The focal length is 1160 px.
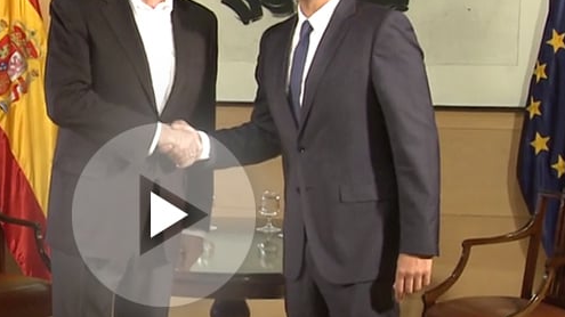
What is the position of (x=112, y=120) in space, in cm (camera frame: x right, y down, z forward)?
(-42, -10, 284)

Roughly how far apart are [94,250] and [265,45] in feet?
2.26

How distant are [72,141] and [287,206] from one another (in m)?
0.57

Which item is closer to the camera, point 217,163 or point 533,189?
point 217,163

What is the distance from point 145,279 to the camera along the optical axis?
114 inches

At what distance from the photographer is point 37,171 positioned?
522 centimetres

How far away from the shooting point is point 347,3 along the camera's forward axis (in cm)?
282

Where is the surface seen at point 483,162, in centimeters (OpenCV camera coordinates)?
(91, 2, 537)

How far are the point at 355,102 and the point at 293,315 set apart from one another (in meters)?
0.56

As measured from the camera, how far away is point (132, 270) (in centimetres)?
290

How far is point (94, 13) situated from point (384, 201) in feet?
2.83

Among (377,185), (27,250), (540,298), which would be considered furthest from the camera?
(27,250)

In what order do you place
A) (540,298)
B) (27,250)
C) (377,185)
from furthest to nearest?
(27,250) > (540,298) > (377,185)

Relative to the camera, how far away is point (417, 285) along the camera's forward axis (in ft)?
8.96

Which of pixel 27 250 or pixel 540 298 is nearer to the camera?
pixel 540 298

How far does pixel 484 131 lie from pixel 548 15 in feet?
1.90

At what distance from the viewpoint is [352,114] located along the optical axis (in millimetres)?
2747

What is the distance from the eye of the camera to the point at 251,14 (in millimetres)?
5364

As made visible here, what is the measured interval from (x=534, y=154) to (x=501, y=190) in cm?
26

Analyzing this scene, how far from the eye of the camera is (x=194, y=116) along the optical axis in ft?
9.99

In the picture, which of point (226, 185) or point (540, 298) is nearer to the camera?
point (540, 298)

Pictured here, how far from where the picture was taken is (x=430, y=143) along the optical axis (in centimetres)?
271

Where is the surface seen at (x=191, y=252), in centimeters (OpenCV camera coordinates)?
(-28, 29, 357)
